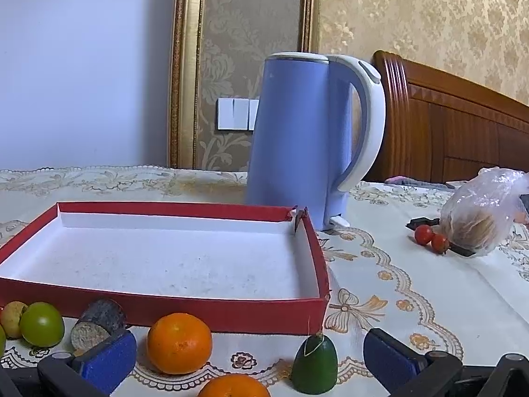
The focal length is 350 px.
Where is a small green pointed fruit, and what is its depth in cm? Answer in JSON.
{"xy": [316, 362], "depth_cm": 21.3}
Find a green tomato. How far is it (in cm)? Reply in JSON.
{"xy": [42, 324], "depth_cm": 22.3}
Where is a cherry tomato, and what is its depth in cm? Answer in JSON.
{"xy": [423, 233], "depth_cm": 44.6}
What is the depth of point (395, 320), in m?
0.298
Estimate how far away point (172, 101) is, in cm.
86.5
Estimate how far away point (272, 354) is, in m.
0.254
